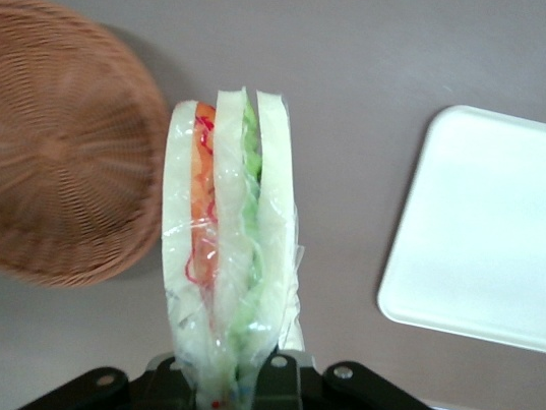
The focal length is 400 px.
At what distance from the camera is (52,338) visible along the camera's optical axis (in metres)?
0.535

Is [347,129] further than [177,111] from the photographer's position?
Yes

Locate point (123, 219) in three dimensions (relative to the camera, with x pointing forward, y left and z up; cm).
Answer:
(46.1, 17.2, -1.6)

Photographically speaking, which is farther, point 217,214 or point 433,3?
point 433,3

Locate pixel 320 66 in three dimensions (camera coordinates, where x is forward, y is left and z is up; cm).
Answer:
(41.5, -5.1, 14.7)

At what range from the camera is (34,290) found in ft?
1.697

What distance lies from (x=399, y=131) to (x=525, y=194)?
0.534ft

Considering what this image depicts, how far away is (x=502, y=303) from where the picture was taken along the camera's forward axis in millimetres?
470

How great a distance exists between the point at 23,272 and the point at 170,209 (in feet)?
1.369

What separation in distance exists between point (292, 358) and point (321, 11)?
0.379m

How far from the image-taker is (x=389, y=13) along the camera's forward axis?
0.396 meters

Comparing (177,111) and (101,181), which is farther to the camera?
(101,181)

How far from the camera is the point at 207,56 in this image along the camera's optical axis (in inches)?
16.63

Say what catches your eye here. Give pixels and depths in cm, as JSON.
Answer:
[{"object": "wrapped sandwich", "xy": [228, 245], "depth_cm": 11.9}, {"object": "tray", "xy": [510, 235], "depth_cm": 44.7}, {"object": "basket", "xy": [48, 143], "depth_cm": 45.2}]

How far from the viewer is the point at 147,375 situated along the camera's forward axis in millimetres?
111

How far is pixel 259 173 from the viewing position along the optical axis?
0.426 feet

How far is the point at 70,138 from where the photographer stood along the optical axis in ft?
1.475

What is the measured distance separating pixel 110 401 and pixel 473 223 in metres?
0.441
